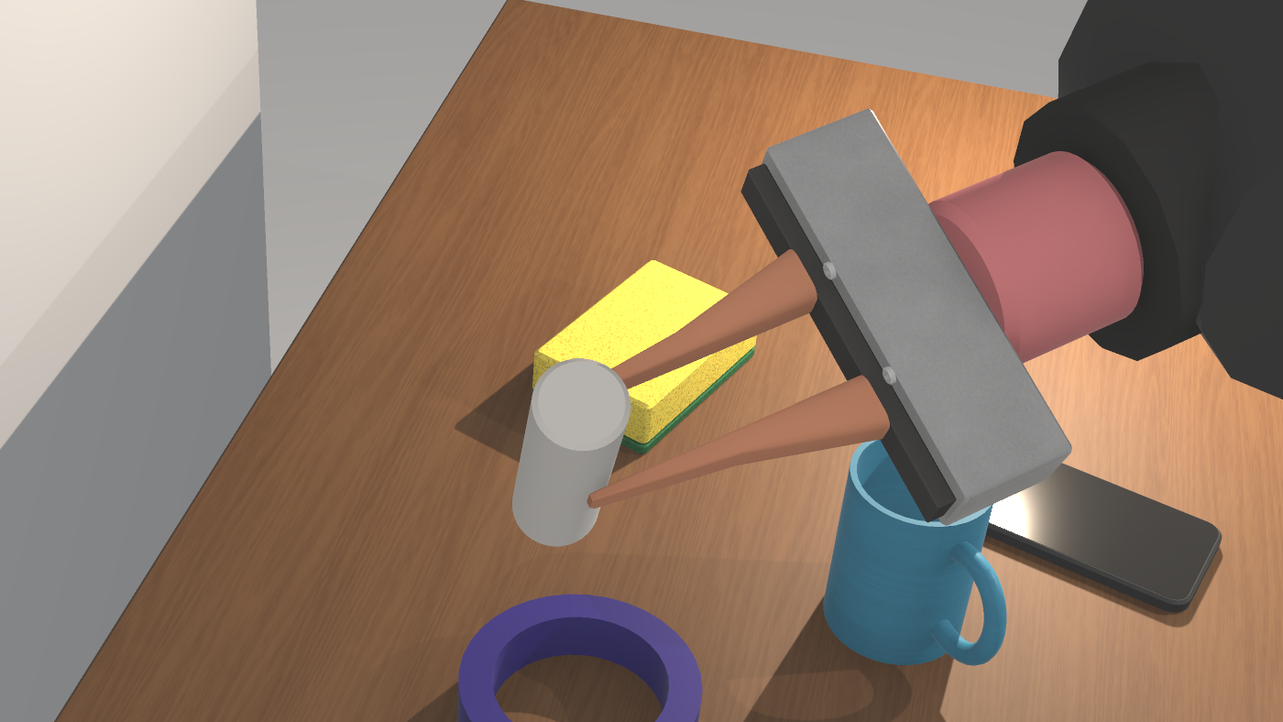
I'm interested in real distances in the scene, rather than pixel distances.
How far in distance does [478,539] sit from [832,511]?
0.18 m

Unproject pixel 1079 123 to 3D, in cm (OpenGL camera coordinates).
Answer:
(12.3, 6.7, -55.6)

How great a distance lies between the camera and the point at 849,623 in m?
0.91

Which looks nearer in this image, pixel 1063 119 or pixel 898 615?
pixel 1063 119

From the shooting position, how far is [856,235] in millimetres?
548

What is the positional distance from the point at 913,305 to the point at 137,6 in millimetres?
829

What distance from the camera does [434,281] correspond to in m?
1.11

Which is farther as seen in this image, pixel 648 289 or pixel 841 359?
pixel 648 289

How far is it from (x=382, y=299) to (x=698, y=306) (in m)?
0.18

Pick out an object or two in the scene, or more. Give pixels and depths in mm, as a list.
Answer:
- mug (907, 573): 871 mm

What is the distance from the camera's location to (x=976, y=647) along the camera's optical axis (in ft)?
2.84

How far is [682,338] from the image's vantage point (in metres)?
0.54

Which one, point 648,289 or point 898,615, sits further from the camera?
point 648,289

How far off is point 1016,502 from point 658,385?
188mm

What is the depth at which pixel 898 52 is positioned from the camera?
333.3cm

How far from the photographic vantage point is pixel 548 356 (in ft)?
3.33

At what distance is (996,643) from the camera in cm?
85.7

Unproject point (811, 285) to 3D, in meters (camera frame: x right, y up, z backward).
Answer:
(0.047, 0.021, -0.545)
